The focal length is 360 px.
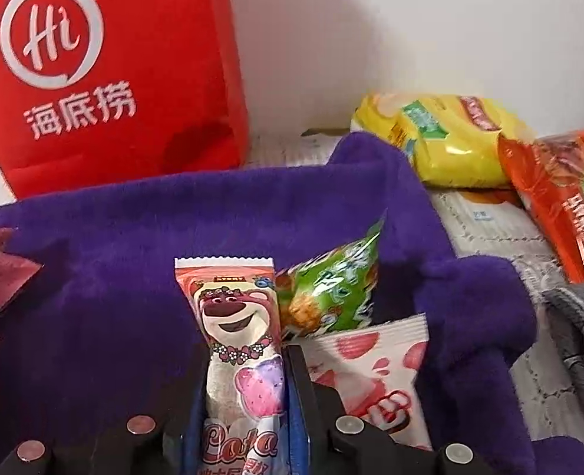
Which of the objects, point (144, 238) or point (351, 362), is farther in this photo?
point (144, 238)

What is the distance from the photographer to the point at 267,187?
0.226 metres

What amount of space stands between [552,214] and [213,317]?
0.221 meters

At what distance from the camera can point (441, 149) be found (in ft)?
0.786

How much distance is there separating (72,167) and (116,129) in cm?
5.6

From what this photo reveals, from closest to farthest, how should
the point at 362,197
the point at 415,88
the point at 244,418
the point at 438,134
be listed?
1. the point at 244,418
2. the point at 362,197
3. the point at 438,134
4. the point at 415,88

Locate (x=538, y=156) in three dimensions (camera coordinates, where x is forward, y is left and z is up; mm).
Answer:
(208, -175, 59)

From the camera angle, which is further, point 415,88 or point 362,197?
point 415,88

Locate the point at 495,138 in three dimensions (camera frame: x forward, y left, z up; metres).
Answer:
(0.257, -0.168, 0.082)

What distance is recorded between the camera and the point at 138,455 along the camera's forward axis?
61 mm

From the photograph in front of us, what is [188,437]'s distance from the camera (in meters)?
0.071

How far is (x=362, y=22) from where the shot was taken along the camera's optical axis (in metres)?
0.297

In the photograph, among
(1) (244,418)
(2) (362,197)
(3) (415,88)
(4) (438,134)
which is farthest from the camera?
(3) (415,88)

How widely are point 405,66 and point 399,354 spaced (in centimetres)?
30.5

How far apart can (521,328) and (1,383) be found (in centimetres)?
25.0

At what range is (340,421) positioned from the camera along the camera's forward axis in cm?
7.7

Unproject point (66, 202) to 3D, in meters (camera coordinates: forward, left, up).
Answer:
(0.224, 0.160, 0.028)

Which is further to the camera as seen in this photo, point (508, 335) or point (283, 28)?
point (283, 28)

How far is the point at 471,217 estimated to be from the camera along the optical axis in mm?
244

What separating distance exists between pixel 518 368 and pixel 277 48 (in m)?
0.315

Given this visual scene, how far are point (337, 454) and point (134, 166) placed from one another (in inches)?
9.78

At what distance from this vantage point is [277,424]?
0.092 meters

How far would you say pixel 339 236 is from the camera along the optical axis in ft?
0.710
